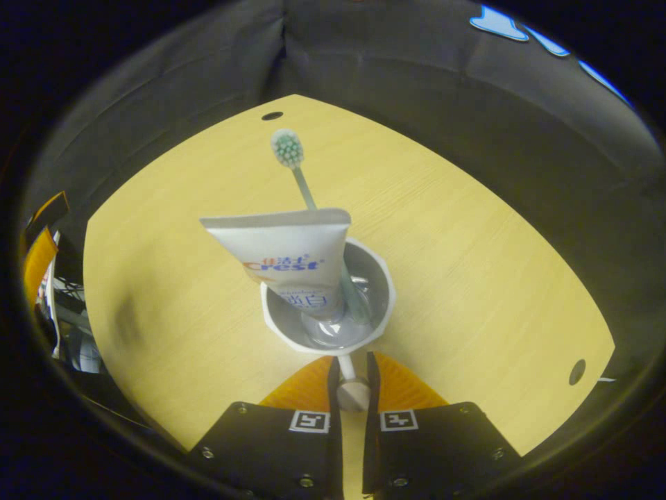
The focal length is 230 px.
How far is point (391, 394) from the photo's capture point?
0.261 feet

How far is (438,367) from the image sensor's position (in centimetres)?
18.9

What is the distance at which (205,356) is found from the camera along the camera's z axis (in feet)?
0.68

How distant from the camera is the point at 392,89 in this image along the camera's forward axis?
0.38m

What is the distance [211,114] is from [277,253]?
1.07 meters

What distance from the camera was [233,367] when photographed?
0.20 meters

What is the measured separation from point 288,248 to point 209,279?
243mm

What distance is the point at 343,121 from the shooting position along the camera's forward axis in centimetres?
44.2

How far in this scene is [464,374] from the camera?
0.18 metres

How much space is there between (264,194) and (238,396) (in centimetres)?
31.2

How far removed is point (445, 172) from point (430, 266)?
0.22 m

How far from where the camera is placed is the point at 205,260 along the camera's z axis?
0.27 meters

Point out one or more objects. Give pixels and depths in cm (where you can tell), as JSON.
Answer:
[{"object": "toothpaste tube", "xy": [287, 257], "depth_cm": 7.1}, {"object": "toothbrush", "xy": [304, 187]}]

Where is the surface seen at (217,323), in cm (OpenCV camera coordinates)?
(-14.0, 9.7, 22.8)

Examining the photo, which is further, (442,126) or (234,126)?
(234,126)

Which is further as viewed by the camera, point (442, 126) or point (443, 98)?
point (442, 126)

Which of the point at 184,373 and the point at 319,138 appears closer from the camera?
the point at 184,373

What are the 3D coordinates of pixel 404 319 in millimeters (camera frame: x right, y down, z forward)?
(76, 85, 222)
